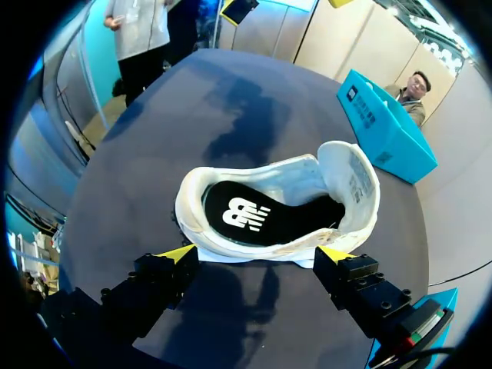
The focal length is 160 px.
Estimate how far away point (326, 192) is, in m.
0.164
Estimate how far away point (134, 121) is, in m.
0.265
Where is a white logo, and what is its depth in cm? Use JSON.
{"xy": [241, 213], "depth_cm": 15.3}
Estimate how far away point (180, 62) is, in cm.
43.5
